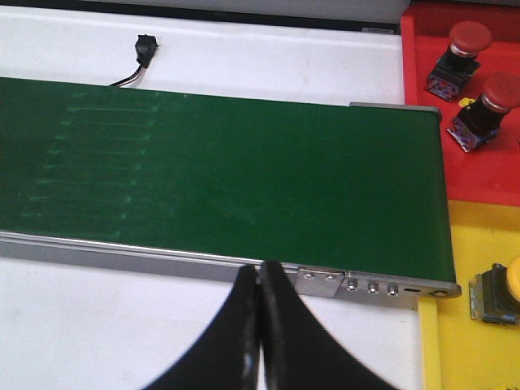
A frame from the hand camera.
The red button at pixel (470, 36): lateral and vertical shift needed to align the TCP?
19.4 centimeters right, then 6.9 centimeters up.
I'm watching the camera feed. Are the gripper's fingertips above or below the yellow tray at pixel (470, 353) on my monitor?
Above.
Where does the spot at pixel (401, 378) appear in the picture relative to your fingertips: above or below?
Below.
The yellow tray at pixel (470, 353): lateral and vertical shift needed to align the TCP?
16.4 centimeters right, then 16.6 centimeters down.
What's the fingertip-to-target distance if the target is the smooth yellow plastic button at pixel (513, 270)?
23.7 centimeters.
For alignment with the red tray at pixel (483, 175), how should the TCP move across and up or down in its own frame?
21.5 centimeters right, then 5.8 centimeters down.
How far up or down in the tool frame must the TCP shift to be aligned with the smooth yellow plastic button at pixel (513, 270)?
8.1 centimeters down.
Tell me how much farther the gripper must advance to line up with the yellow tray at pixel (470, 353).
15.6 centimeters.
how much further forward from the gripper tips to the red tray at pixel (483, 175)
27.7 centimeters.
